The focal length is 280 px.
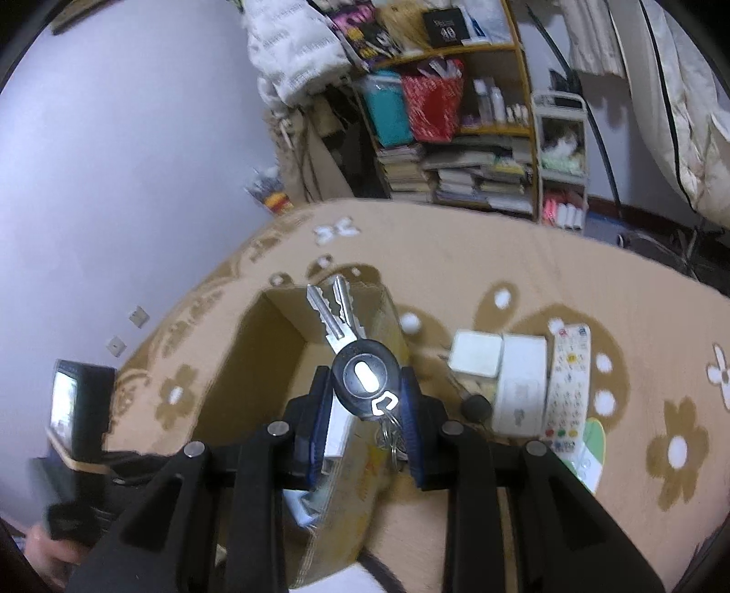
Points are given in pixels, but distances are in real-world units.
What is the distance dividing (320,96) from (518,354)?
124.7 cm

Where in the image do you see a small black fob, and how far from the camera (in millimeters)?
(477, 406), 236 millimeters

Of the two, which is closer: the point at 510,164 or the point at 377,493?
the point at 377,493

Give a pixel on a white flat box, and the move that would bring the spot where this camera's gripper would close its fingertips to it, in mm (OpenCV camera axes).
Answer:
[520, 390], offset (144, 44, 93)

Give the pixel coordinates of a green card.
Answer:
[593, 449]

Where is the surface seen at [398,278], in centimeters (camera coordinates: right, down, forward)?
(4.9, -3.4, 38.9)

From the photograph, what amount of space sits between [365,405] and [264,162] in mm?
1506

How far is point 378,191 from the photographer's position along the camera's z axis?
1.30 meters

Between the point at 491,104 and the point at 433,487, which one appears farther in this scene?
the point at 491,104

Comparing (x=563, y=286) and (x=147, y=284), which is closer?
(x=563, y=286)

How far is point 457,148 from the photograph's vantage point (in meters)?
0.98

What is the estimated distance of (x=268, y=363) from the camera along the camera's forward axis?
29.2cm

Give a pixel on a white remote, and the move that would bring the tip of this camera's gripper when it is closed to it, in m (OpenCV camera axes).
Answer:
[566,388], offset (0.186, 0.042, 0.072)

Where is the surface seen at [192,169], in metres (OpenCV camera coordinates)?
(-0.813, -0.634, 1.050)

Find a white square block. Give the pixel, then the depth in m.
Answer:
(475,354), 0.260 m

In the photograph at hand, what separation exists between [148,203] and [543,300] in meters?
1.44

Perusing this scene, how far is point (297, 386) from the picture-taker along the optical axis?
31.8cm

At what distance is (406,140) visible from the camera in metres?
0.97

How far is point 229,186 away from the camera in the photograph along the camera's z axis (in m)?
1.21

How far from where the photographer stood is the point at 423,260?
402mm

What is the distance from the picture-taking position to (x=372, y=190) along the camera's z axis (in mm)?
1312

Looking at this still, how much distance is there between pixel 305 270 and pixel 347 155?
101.2 centimetres
